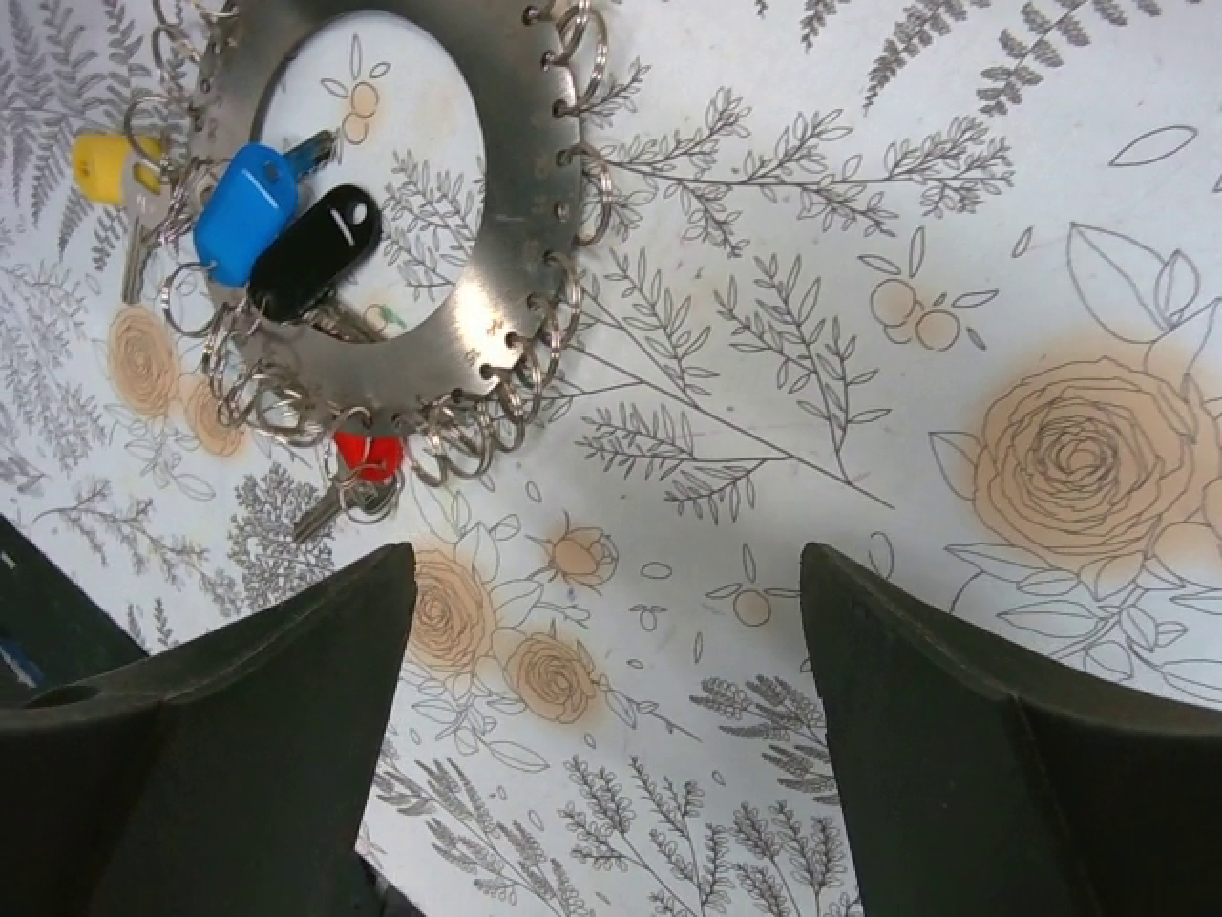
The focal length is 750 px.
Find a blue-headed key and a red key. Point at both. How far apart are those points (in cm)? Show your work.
Blue-headed key: at (252, 205), depth: about 21.2 cm
Red key: at (375, 457), depth: about 22.0 cm
Gap in the image plane: about 7.9 cm
Depth gap = 22.0 - 21.2 = 0.8 cm
Straight-line distance = sqrt(gap in the image plane^2 + depth gap^2) = sqrt(7.9^2 + 0.8^2) = 7.9 cm
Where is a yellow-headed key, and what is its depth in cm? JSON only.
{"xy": [100, 153], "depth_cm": 24.8}
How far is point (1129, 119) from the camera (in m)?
0.131
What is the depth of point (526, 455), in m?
0.201
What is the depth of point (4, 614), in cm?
34.8
